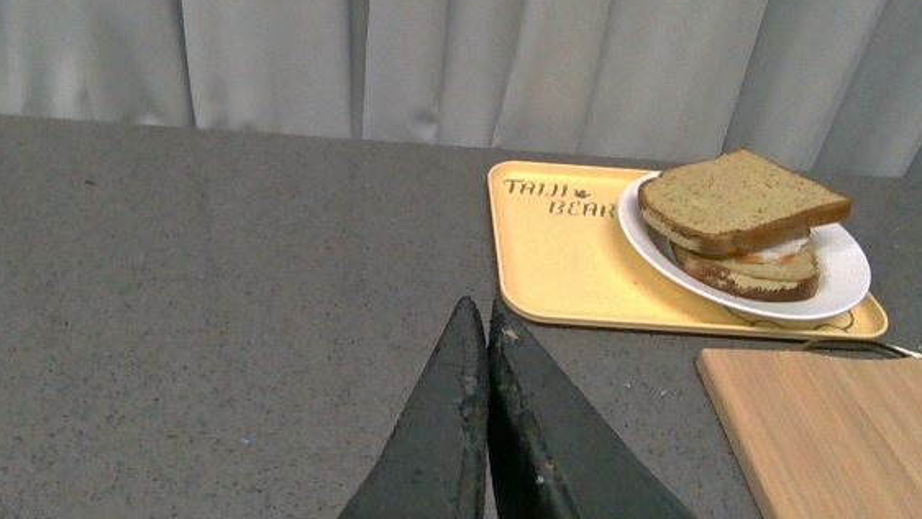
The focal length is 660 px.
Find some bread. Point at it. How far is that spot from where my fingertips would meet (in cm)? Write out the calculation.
Where the fingertips would meet: pixel (479, 319), depth ≈ 10.2 cm
Bread: pixel (735, 202), depth ≈ 53.5 cm
Forward = object depth - fingertip depth = 53.5 - 10.2 = 43.3 cm
Right of the fingertips ≈ 25.5 cm
Down from the fingertips ≈ -1.6 cm
Distance = √(forward² + right² + down²) = √(43.3² + 25.5² + (-1.6)²) = 50.3 cm
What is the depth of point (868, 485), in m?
0.382
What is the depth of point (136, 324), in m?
0.477
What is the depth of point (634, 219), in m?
0.575
